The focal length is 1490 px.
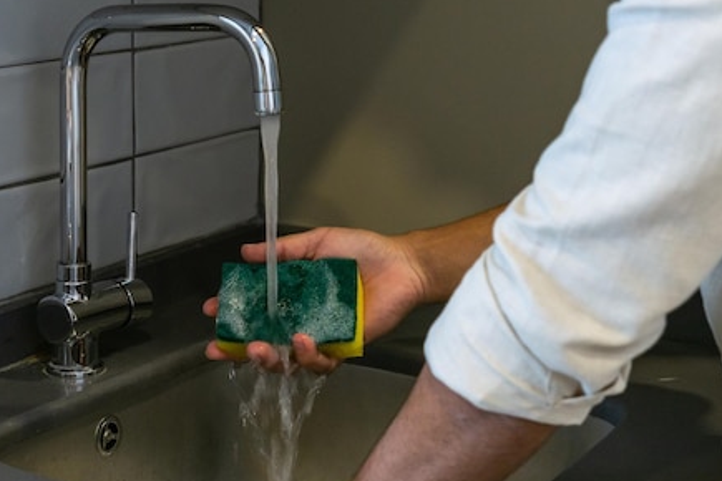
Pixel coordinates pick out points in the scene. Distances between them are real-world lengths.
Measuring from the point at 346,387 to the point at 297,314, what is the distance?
0.26 metres

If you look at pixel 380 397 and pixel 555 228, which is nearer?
pixel 555 228

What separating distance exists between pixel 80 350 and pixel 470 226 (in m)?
0.36

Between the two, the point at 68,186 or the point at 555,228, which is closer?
the point at 555,228

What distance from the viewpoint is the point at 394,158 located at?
156 cm

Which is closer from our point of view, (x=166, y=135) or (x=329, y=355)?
(x=329, y=355)

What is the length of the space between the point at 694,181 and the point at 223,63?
2.66ft

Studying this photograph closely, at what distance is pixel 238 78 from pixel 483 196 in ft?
0.94

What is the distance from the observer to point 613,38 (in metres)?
0.83

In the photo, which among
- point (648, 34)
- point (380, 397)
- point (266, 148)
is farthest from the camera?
point (380, 397)

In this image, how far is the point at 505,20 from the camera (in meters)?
1.47

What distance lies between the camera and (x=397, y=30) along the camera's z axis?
1.54 meters

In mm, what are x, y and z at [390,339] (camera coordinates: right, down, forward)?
(29, 96, 1456)

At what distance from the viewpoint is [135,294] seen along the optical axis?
129 cm

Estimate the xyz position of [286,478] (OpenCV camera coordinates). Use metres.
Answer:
(-0.07, 0.22, 1.40)

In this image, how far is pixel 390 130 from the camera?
61.4 inches

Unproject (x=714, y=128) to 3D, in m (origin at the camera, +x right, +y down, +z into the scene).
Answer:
(0.19, -0.06, 0.80)

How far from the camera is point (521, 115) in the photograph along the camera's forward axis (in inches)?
58.5

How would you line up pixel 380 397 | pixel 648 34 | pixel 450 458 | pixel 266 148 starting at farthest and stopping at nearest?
1. pixel 380 397
2. pixel 266 148
3. pixel 450 458
4. pixel 648 34

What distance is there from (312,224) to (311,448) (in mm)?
280

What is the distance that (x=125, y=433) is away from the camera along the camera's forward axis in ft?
4.29

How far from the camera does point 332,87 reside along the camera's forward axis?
158 centimetres

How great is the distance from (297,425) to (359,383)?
3.4 inches
